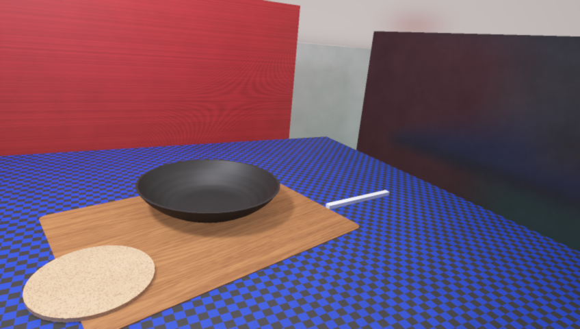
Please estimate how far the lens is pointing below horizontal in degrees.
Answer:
19
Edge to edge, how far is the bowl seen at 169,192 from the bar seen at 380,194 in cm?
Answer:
7.7
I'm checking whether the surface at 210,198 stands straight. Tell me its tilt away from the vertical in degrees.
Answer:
90
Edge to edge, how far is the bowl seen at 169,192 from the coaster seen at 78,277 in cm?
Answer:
4.9
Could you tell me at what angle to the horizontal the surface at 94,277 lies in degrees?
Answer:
0
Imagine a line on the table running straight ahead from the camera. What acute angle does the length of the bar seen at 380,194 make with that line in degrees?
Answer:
54
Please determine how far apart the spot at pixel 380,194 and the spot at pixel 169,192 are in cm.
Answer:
31.7
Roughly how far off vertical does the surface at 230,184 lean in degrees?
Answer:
60
